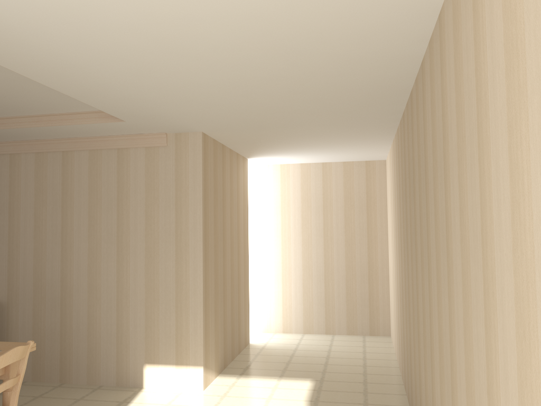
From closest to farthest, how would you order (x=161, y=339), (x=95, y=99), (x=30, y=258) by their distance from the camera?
1. (x=95, y=99)
2. (x=161, y=339)
3. (x=30, y=258)

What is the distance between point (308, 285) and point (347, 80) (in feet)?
14.0

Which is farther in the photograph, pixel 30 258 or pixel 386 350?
pixel 386 350

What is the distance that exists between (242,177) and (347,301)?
2352 millimetres

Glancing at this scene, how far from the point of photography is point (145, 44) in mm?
2420

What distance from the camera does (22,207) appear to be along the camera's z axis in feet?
16.2

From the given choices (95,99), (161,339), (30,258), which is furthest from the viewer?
(30,258)

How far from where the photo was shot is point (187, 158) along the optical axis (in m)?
4.62

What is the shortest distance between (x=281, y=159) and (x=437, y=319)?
4.37m

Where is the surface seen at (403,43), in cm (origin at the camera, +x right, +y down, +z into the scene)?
(70, -84, 246)

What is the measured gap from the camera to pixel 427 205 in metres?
2.66

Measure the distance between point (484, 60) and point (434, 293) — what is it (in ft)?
4.72

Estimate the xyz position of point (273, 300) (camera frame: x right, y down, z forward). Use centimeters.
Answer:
(4, 144, 693)

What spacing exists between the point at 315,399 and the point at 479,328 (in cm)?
304

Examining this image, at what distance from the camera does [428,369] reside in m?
2.78

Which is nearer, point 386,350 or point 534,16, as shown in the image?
point 534,16

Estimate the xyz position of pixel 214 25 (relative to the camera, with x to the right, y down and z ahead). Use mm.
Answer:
(-262, -837, 2205)

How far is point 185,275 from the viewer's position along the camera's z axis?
15.0 feet

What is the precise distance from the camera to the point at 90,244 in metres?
4.77

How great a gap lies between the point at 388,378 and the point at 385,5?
12.7 feet

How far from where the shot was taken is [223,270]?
5193 millimetres

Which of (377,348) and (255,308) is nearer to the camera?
(377,348)

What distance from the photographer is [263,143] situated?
529 cm
